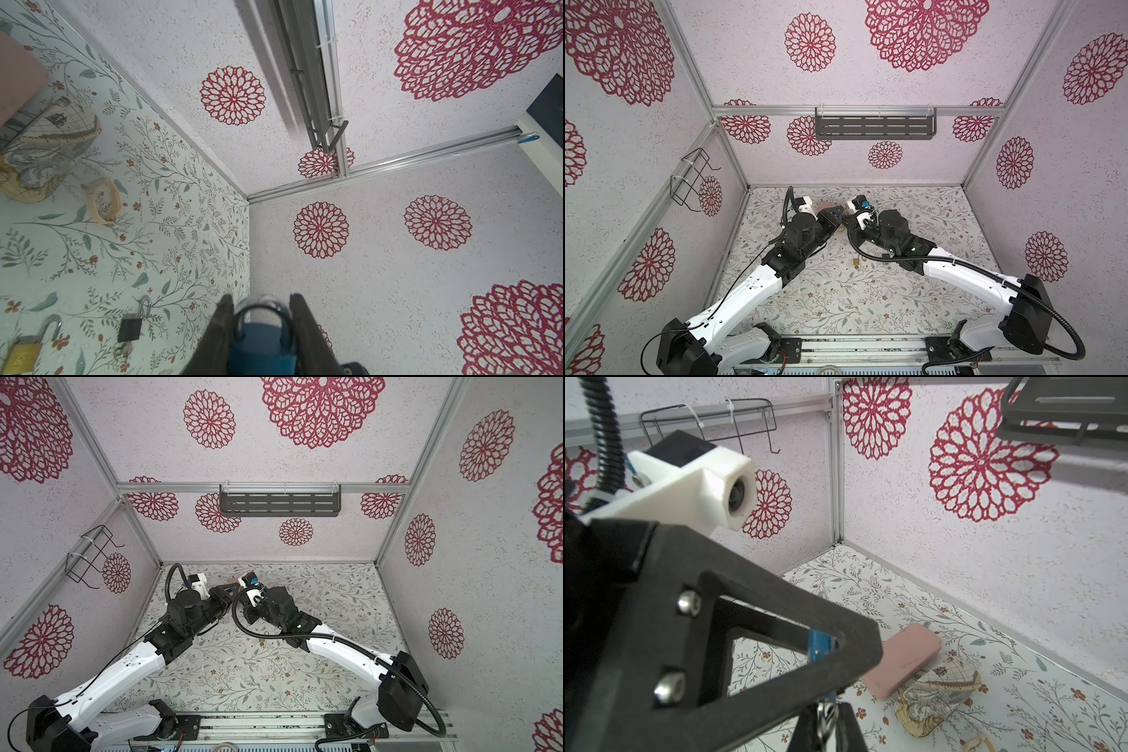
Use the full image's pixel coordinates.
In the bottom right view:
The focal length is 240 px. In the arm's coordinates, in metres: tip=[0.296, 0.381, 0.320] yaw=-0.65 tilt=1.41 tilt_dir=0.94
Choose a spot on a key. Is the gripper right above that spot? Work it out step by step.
Key: pixel (822, 732)
Where the gripper would land: (825, 717)
Gap right in the picture ≈ 0.000 m
Gap up in the picture ≈ -0.010 m
Picture right, in the arm's axes = (cos(yaw), sin(yaw)) = (cos(-0.65), sin(-0.65)) = (0.796, -0.605)
Picture up, in the arm's axes = (-sin(yaw), cos(yaw)) = (0.605, 0.796)
Move = gap right × picture right + gap up × picture up = 0.000 × (0.796, -0.605) + (-0.010) × (0.605, 0.796) = (-0.006, -0.008) m
New position = tip + move = (0.296, 0.381) + (-0.006, -0.008) = (0.290, 0.373) m
Distance to move = √((-0.006)² + (-0.008)²) = 0.010 m
Lined up (within 0.02 m)? 0.010 < 0.02, so yes
